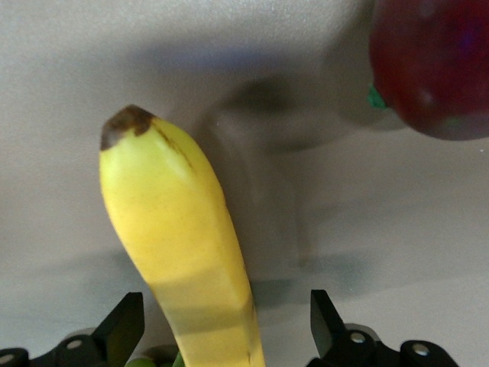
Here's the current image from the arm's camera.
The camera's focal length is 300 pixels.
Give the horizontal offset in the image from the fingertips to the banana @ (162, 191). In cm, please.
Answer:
left 1.3
